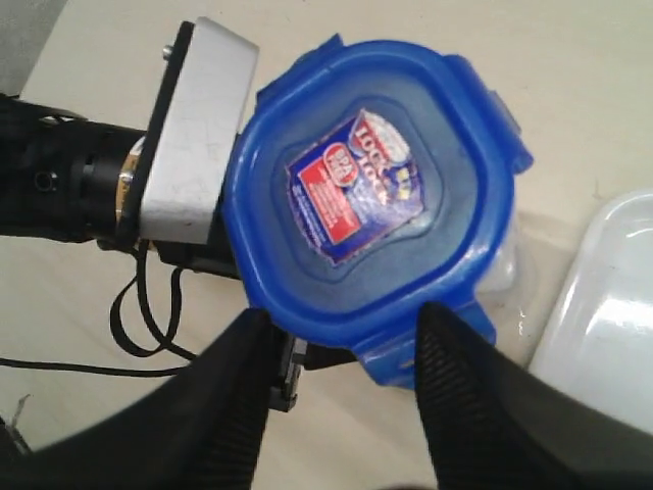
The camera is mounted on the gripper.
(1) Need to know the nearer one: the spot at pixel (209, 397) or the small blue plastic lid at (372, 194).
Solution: That would be the spot at pixel (209, 397).
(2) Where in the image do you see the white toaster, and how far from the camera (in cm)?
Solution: I'd need a view that shows the white toaster, and this one doesn't.
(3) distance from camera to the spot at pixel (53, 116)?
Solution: Somewhere near 22.4 cm.
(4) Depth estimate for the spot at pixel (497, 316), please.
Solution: 28.1 cm from the camera.
